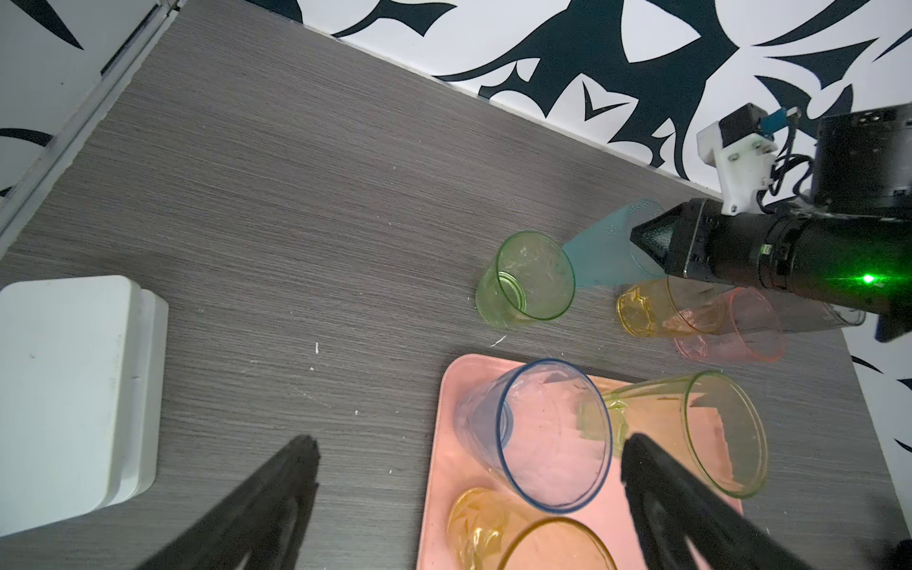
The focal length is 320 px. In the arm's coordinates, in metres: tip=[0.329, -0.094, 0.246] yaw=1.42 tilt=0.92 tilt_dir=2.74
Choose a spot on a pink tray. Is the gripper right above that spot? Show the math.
Pink tray: pixel (457, 473)
Going straight down, the gripper lands at: (386, 434)
Gap right in the image ≈ 0.070 m
Gap up in the image ≈ -0.033 m
Image right, in the arm's axes = (cos(yaw), sin(yaw)) = (cos(1.42), sin(1.42)) = (0.150, 0.989)
Image up, in the arm's axes = (-sin(yaw), cos(yaw)) = (-0.989, 0.150)
Move = gap right × image right + gap up × image up = 0.070 × (0.150, 0.989) + (-0.033) × (-0.989, 0.150) = (0.043, 0.064) m
Goal = tip + move = (0.329, -0.094) + (0.043, 0.064) = (0.372, -0.030) m
Length of the move = √(0.043² + 0.064²) = 0.077 m
Lined up (within 0.02 m)? 0.077 ≥ 0.02, so no
